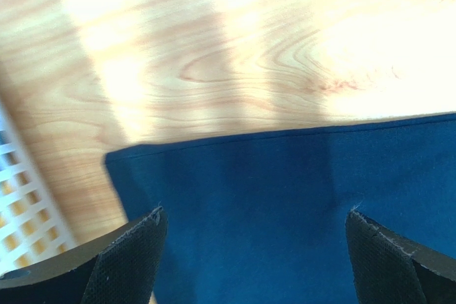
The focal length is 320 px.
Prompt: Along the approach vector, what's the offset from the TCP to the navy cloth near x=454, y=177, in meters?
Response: 0.017 meters or so.

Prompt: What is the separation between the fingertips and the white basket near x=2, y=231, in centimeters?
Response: I estimate 11.4 centimeters.

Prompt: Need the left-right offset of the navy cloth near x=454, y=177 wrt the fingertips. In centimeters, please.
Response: About 9.6 centimeters to the right.

